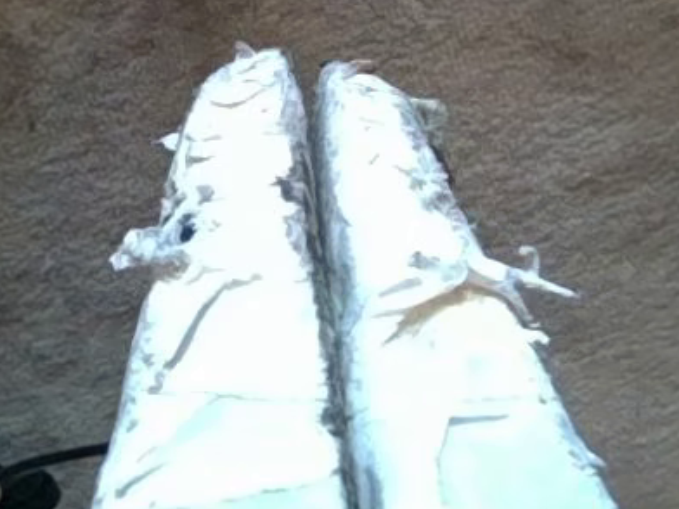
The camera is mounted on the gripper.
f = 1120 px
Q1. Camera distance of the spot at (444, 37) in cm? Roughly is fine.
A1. 52 cm

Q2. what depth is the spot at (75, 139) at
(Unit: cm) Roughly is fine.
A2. 52 cm

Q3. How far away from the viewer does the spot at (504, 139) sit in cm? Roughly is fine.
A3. 53 cm

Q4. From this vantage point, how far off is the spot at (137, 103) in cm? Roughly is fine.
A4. 51 cm

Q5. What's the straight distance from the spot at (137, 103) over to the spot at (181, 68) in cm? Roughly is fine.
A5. 3 cm

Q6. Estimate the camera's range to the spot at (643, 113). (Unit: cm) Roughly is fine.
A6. 54 cm

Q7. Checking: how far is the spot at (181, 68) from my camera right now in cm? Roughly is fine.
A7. 51 cm

